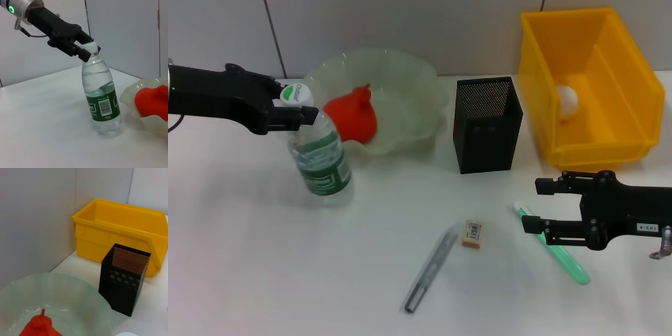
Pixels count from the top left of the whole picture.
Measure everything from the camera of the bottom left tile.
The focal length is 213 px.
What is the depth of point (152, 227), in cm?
55.3
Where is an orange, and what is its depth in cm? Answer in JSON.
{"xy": [39, 327], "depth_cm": 31.6}
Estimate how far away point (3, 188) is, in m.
0.325
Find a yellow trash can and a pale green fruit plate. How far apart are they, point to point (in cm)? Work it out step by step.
Yellow trash can: at (122, 231), depth ≈ 45.4 cm
Pale green fruit plate: at (67, 288), depth ≈ 41.7 cm
Gap in the image plane ≈ 16.4 cm
Depth gap = 45.4 − 41.7 = 3.7 cm
Distance = √(gap in the image plane² + depth gap²) = √(16.4² + 3.7²) = 16.8 cm
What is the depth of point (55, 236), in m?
0.489
